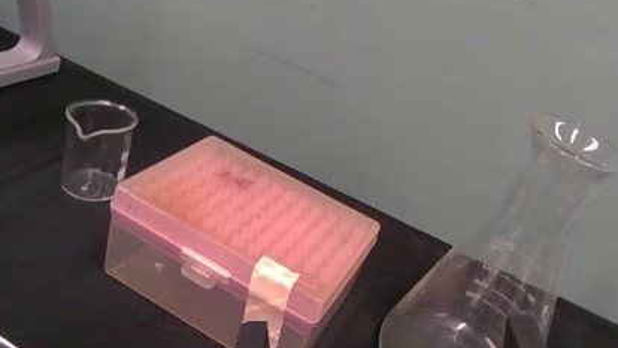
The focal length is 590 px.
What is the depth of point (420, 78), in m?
0.67
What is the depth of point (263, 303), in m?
0.26
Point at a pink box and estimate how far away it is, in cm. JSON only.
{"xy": [244, 236], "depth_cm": 28.4}
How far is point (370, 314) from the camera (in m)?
0.34
